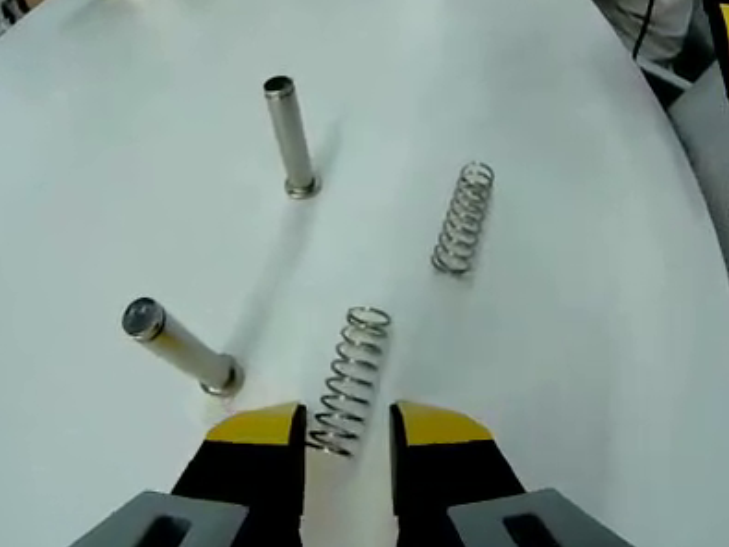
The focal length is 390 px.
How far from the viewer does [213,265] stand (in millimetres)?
157

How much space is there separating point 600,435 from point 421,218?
0.115 metres

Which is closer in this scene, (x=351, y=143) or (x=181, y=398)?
(x=181, y=398)

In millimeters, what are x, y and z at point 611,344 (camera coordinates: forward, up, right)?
(131, -30, 98)

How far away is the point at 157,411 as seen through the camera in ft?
0.414

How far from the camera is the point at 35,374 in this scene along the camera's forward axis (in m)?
0.130

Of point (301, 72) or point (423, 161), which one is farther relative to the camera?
point (301, 72)

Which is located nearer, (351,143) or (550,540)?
(550,540)

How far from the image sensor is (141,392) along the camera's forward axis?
5.10 inches

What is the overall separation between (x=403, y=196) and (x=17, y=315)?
0.210 m

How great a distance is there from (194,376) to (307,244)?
0.072 m

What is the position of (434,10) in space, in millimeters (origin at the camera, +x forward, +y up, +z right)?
(270, 218, 63)

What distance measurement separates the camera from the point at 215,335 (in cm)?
14.1

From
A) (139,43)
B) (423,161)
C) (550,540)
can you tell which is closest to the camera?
(550,540)

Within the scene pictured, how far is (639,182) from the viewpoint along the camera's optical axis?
171mm

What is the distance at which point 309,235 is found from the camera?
0.162m

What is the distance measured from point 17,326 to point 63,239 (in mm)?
56

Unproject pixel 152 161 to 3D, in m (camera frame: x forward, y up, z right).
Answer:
(0.192, 0.062, -0.120)

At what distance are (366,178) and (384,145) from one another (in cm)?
2.5

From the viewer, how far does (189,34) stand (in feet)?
0.908

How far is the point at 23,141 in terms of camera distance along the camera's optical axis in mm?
223

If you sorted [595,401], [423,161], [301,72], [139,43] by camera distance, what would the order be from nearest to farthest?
[595,401], [423,161], [301,72], [139,43]

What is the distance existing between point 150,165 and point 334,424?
170 millimetres
